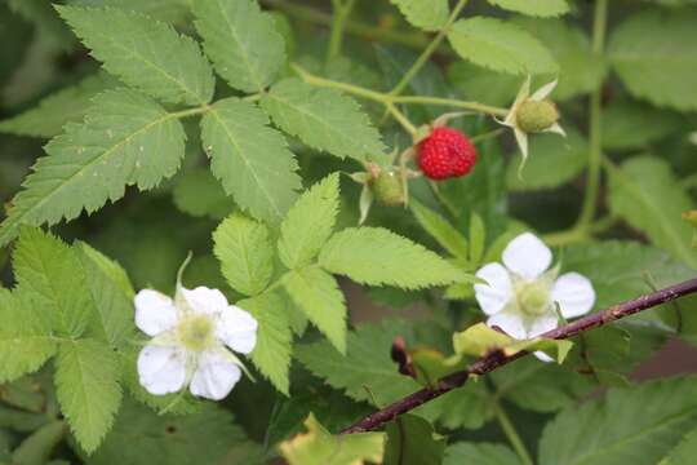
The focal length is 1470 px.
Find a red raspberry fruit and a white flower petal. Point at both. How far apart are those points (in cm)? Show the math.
Red raspberry fruit: pixel (445, 154), depth ~ 36.1 cm
White flower petal: pixel (493, 289), depth ~ 35.6 cm
Offset in the image plane ~ 3.5 cm
Depth offset = 36.1 - 35.6 = 0.5 cm
Straight-line distance = sqrt(offset in the image plane**2 + depth offset**2) = sqrt(3.5**2 + 0.5**2) = 3.5 cm
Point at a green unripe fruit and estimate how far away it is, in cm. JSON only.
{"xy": [536, 115], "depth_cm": 36.0}
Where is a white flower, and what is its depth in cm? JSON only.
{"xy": [529, 291], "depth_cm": 35.8}
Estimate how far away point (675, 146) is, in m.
0.48
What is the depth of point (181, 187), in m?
0.40
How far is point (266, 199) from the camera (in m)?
0.33
